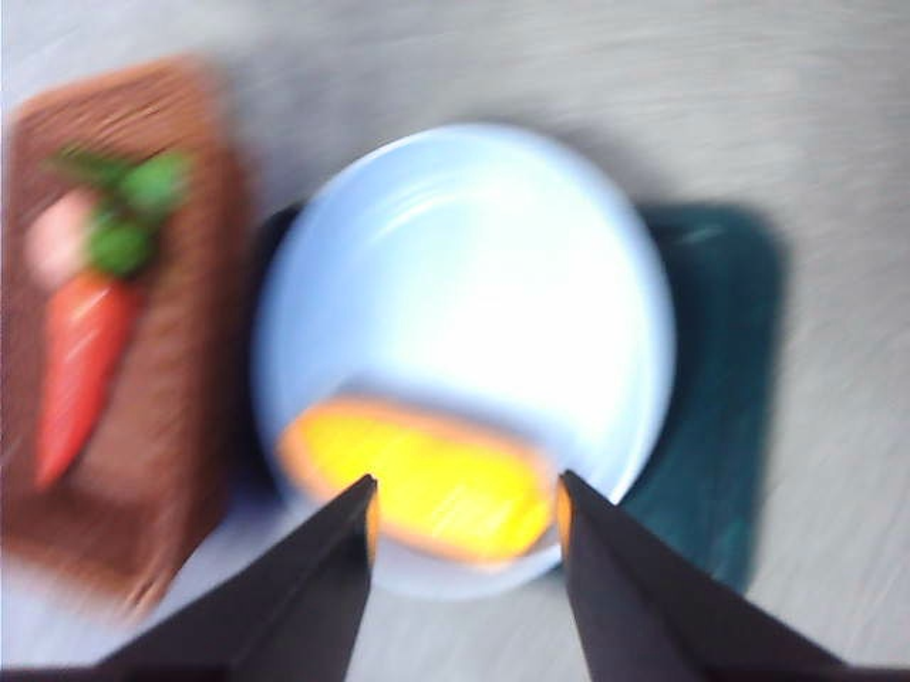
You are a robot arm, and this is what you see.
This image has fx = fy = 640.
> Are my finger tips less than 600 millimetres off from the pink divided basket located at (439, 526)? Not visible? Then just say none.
none
> Relative to where the hand is now, is the long orange-red vegetable located at (78, 368) left or right? Not visible? Then just say none.
Going by the photo, left.
